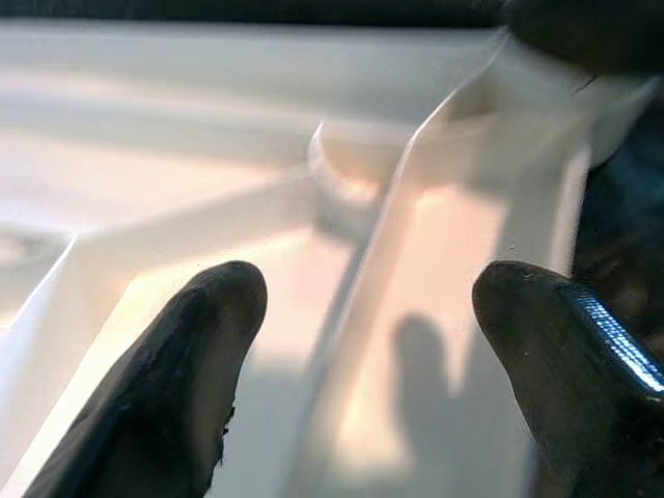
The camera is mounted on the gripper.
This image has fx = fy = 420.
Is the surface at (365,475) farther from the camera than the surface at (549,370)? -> Yes
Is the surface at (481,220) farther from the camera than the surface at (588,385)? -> Yes
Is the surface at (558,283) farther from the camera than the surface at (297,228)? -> No
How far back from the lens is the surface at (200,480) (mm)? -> 68
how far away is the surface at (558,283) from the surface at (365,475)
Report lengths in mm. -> 75
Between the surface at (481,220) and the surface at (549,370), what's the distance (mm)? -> 86
